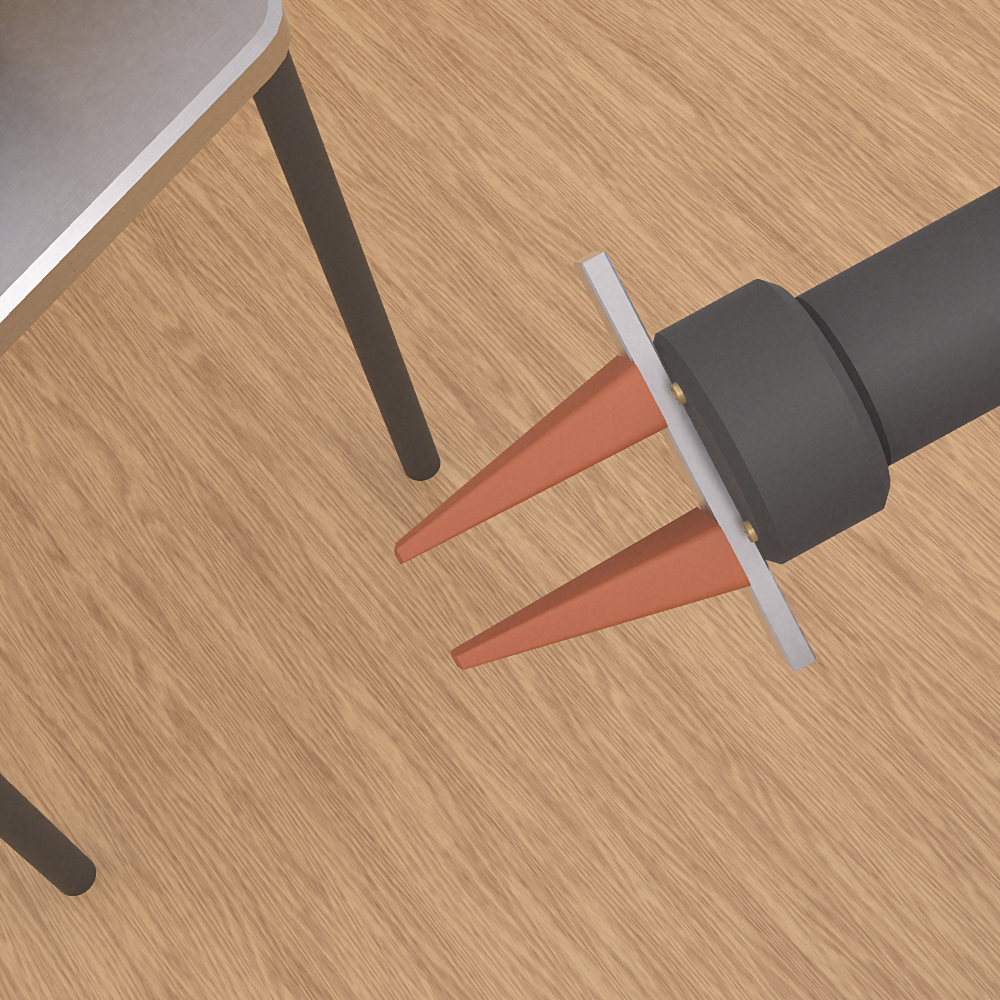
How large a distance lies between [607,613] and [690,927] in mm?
808

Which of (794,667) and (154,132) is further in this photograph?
(154,132)

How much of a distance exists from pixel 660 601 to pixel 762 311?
6.6 cm

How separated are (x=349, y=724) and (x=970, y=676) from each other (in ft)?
1.369

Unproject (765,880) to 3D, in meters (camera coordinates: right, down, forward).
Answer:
(0.167, 0.240, 1.176)

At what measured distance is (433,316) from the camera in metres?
1.444

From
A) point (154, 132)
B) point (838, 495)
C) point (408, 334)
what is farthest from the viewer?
point (408, 334)

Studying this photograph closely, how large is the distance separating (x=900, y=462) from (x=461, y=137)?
18.48 inches

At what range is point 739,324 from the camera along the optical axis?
39.2 cm

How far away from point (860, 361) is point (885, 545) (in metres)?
0.912

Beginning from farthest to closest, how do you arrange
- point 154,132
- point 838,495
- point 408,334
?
point 408,334
point 154,132
point 838,495

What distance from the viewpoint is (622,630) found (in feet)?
4.203

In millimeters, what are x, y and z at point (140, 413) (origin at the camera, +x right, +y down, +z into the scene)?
(-278, -67, 1444)

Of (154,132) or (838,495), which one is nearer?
(838,495)

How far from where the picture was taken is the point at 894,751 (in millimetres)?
1205

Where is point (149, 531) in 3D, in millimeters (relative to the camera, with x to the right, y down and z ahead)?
(-261, 23, 1387)

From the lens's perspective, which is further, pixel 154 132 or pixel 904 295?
pixel 154 132

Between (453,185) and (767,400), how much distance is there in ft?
3.781

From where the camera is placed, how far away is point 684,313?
1.406 m

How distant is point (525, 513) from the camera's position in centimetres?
134.1

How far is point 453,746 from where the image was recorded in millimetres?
1258

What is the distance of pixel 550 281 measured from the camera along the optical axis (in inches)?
56.79

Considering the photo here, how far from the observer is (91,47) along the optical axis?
3.258 ft
